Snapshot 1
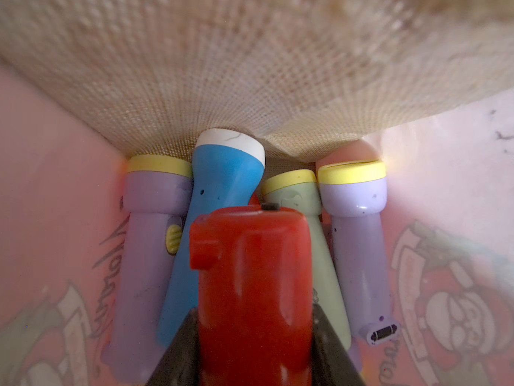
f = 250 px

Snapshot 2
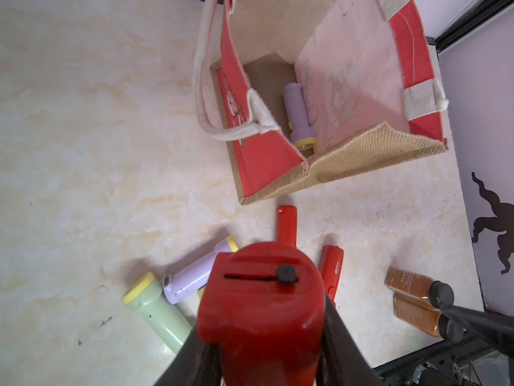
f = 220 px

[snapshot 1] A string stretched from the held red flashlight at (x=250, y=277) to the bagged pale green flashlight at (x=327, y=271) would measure 13 cm.
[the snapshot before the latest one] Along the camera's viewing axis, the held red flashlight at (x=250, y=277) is 6 cm out.
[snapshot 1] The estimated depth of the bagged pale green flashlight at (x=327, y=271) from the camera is 18 cm.
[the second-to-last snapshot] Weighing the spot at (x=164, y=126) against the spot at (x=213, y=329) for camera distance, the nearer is the spot at (x=213, y=329).
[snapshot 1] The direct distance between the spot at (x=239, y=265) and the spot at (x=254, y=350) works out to 2 cm.
